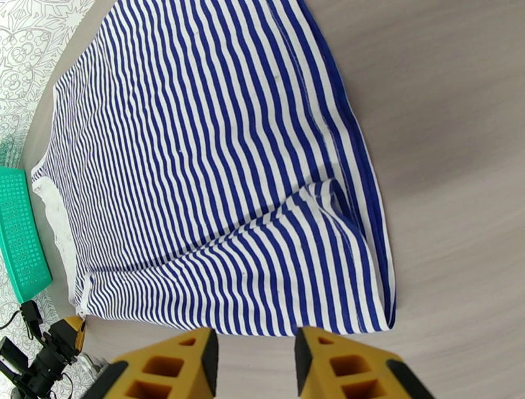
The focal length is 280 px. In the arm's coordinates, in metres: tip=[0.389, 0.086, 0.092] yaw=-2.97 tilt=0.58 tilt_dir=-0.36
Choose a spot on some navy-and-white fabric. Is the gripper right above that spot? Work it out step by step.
Navy-and-white fabric: pixel (207, 163)
Where the gripper would land: (329, 264)
Offset right in the picture ≈ -0.086 m
Offset up in the picture ≈ 0.055 m
Picture right, in the arm's axes = (cos(yaw), sin(yaw)) = (cos(-2.97), sin(-2.97)) = (-0.985, -0.171)
Picture up, in the arm's axes = (-sin(yaw), cos(yaw)) = (0.171, -0.985)
Move = offset right × picture right + offset up × picture up = -0.086 × (-0.985, -0.171) + 0.055 × (0.171, -0.985) = (0.094, -0.039) m
Goal = tip + move = (0.389, 0.086) + (0.094, -0.039) = (0.483, 0.047) m
Distance to move = √(0.094² + (-0.039)²) = 0.102 m
Lined up (within 0.02 m)? 0.102 ≥ 0.02, so no
